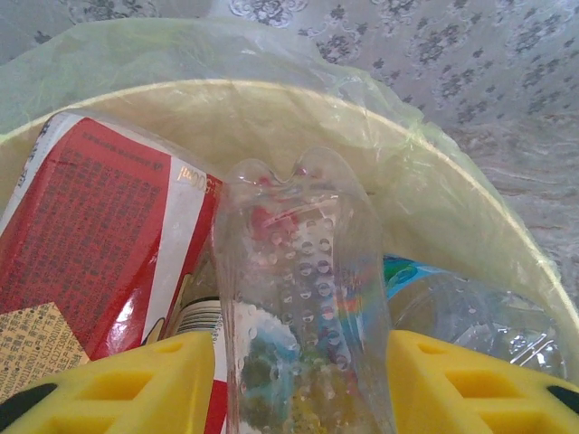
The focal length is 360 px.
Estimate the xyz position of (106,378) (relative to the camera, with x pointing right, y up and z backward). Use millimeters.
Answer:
(-37, -32, -69)

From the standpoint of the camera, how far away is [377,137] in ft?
0.500

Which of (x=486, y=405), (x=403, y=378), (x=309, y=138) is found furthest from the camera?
(x=309, y=138)

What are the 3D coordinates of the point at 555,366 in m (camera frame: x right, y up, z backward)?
(0.089, -0.051, -0.120)

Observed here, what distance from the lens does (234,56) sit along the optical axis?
15.0 cm

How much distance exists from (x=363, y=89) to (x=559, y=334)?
12.1 cm

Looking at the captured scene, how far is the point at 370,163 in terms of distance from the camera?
16.0cm

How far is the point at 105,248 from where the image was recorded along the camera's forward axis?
0.115m

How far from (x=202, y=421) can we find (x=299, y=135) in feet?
0.392

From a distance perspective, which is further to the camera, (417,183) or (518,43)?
(518,43)

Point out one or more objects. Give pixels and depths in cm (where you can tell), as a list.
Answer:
- clear bottle (298, 262)
- red-label bottle (99, 208): 11.6 cm

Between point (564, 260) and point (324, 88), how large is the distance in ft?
1.546

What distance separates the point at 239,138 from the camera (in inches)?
6.59

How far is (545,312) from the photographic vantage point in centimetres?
12.9

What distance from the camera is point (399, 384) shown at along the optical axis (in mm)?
80

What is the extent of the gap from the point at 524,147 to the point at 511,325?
49.7 centimetres

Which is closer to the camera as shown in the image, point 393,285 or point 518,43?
point 393,285

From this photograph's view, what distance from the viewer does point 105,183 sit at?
0.117 meters
